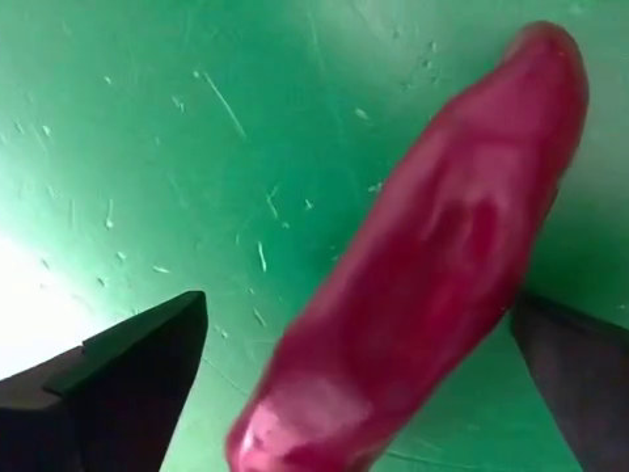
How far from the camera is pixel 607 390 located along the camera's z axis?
0.075 metres

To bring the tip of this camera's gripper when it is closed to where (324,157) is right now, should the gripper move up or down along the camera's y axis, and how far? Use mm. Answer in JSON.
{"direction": "up", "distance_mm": 38}

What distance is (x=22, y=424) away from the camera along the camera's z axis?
52 mm

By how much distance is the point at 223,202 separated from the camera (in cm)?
10.7

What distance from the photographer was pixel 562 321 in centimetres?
8.7

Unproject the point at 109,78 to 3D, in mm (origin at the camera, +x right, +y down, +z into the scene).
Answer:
(-50, -39, 106)

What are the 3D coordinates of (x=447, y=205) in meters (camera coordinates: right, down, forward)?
(0.026, -0.006, 0.082)

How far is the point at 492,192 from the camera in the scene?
8.0cm

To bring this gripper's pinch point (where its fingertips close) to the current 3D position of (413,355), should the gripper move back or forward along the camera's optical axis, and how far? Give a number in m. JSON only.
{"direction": "back", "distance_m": 0.025}

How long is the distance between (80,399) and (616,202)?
10.5 centimetres

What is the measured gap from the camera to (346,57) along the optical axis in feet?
0.300

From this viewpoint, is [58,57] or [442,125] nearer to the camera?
[442,125]

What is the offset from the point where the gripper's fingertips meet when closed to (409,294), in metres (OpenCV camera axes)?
(0.005, -0.008, -0.025)

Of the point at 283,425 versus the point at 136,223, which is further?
the point at 136,223

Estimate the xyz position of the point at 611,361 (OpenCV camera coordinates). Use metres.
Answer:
(0.054, 0.023, 0.074)

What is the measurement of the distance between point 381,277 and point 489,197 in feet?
0.085

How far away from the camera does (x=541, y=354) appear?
94mm

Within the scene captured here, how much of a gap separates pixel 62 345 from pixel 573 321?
0.140m

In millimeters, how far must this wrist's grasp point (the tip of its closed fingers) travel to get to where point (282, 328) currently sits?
23

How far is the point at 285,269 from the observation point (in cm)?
10.8

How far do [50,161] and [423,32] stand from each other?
100 mm

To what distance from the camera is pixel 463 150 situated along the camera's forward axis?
0.265 feet

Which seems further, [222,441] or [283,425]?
[222,441]
